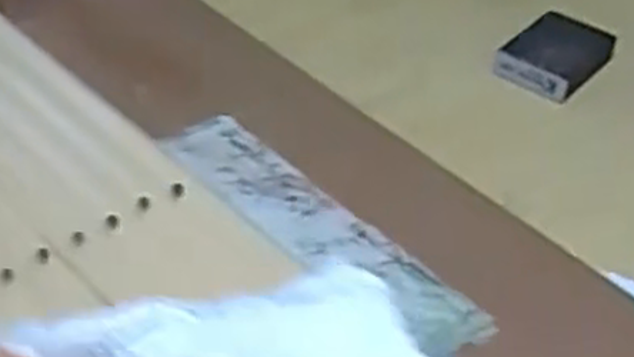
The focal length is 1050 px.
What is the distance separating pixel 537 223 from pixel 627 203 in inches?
2.89

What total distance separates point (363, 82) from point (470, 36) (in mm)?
114

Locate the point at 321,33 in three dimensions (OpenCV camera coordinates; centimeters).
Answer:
(0.5, -13.9, 99.7)

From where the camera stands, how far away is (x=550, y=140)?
843 millimetres

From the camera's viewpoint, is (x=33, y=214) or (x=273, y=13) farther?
(x=273, y=13)

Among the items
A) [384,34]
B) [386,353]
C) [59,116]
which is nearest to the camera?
[386,353]

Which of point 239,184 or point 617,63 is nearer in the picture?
point 239,184

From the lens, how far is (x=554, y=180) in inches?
31.77

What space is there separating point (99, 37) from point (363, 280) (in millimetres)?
475

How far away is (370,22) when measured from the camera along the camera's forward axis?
1.02 m

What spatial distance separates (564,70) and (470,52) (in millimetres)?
87

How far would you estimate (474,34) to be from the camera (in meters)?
0.95

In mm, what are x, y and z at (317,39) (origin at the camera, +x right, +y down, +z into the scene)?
(1, -132, 991)

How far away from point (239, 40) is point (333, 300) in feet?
1.56

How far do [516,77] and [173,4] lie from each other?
316 mm

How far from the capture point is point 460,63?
92.0 centimetres

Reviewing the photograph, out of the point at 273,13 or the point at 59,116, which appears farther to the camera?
the point at 273,13

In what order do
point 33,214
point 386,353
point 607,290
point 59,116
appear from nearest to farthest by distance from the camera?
1. point 386,353
2. point 33,214
3. point 59,116
4. point 607,290

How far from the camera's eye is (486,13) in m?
0.98

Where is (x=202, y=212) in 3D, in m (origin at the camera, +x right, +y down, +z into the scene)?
(-0.060, 0.017, 0.542)

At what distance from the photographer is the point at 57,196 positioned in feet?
1.75

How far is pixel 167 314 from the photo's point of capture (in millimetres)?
454

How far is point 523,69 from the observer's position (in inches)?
35.29
